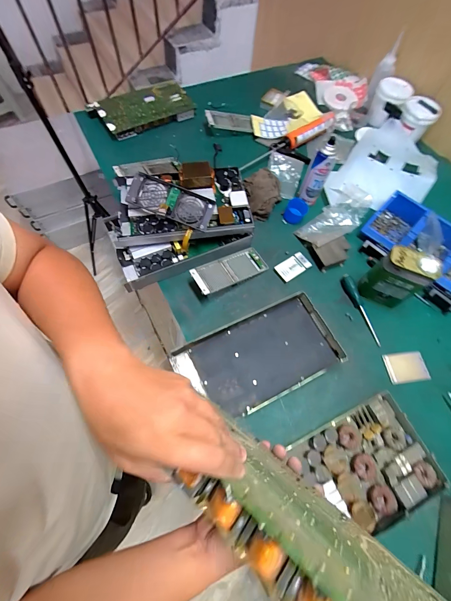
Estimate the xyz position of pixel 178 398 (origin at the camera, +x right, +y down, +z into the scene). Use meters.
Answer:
(-0.039, 0.082, 0.232)

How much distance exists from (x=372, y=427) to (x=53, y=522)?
63.2cm

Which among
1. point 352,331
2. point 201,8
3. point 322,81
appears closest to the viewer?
point 352,331

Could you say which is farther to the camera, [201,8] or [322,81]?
[201,8]

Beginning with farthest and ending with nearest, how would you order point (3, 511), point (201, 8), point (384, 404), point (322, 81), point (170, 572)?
point (201, 8), point (322, 81), point (384, 404), point (170, 572), point (3, 511)

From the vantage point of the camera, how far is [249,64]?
67.08 inches

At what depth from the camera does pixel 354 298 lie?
0.79 metres

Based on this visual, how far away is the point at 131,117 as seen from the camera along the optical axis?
1.02m

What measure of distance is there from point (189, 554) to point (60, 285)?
0.35 meters

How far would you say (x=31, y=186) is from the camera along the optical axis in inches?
57.99

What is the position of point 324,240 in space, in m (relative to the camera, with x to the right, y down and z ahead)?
(0.297, -0.179, 0.829)

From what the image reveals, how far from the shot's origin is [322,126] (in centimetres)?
106.2

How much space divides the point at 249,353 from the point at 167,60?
1.88 meters

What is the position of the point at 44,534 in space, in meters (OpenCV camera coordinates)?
(-0.179, 0.232, 0.275)

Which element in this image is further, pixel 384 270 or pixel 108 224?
pixel 108 224

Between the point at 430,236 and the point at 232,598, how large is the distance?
1.55 metres

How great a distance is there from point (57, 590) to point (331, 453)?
51.3 cm

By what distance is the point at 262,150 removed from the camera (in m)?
1.08

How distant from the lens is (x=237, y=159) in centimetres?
110.8

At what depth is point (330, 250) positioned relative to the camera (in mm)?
829

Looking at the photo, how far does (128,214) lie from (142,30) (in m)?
1.78

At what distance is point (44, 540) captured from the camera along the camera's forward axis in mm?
277

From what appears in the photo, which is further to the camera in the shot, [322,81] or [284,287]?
[322,81]
